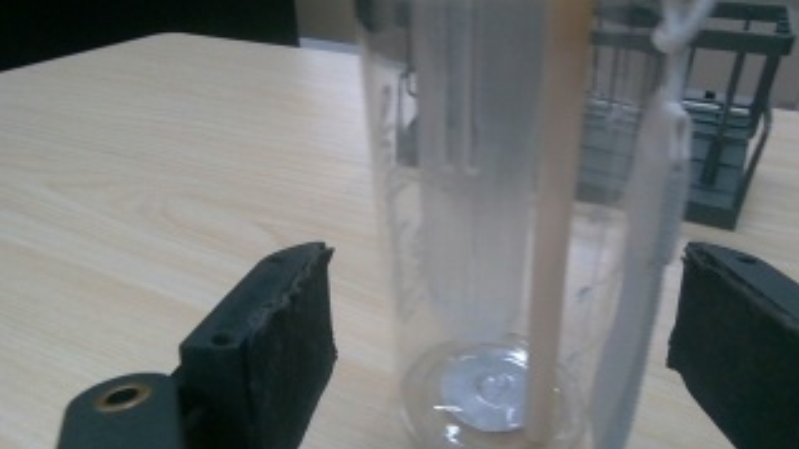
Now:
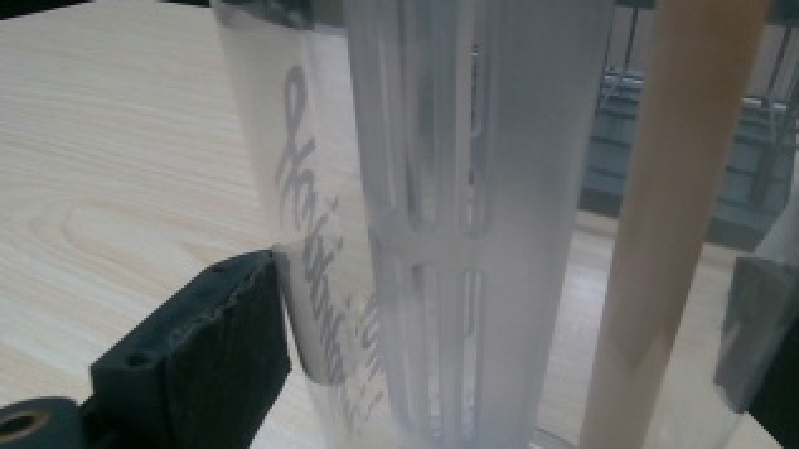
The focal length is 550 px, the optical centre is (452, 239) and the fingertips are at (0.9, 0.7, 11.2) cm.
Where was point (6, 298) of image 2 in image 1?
[132, 259]
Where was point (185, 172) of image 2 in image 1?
[249, 173]
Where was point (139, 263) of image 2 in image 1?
[225, 236]
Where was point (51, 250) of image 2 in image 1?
[158, 228]
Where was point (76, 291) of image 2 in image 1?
[182, 254]
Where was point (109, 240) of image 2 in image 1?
[200, 221]
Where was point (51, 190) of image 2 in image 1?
[148, 186]
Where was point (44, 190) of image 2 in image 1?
[142, 186]
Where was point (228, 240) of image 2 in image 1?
[290, 221]
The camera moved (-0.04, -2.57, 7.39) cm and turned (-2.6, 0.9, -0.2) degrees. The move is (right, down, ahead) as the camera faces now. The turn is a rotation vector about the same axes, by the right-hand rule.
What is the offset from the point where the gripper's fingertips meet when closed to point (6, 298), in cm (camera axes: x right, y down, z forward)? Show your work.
Same point in image 1: (132, 259)
Lens distortion: small
With the camera's turn undone = (132, 259) rotated by (2.6, -0.9, 0.2) degrees = (120, 233)
Shift in x = 120 - 6 = 114 px
Pixels from centre = 120 - 452 = -332 px
Depth = (focal length * move right - pixels from centre * move ahead) / shift = (550 * (-0.04) - (-332) * 7.39) / 114 = (-22 - (-2453.48)) / 114 = 2431.48 / 114 = 21.3 cm
Right of the camera ≈ -17.5 cm
Down from the camera ≈ 2.3 cm
Offset = (right, down, depth) - fingertips = (-17.5, 2.3, 21.3) - (0.9, 0.7, 11.2) = (-18.4, 1.6, 10.1) cm
Between the fingers? no
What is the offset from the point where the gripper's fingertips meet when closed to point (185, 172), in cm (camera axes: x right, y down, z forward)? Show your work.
Same point in image 1: (249, 173)
Lens distortion: small
With the camera's turn undone = (249, 173) rotated by (2.6, -0.9, 0.2) degrees = (238, 146)
Shift in x = 238 - 185 = 53 px
Pixels from centre = 238 - 452 = -214 px
Depth = (focal length * move right - pixels from centre * move ahead) / shift = (550 * (-0.04) - (-214) * 7.39) / 53 = (-22 - (-1581.46)) / 53 = 1559.46 / 53 = 29.4 cm
Right of the camera = (x - centre x) * depth / focal length = (185 - 452) * 29.4 / 550 = -14.3 cm
Down from the camera = (y - centre y) * depth / focal length = (172 - 239) * 29.4 / 550 = -3.6 cm
Offset = (right, down, depth) - fingertips = (-14.3, -3.6, 29.4) - (0.9, 0.7, 11.2) = (-15.2, -4.3, 18.2) cm
Between the fingers? no
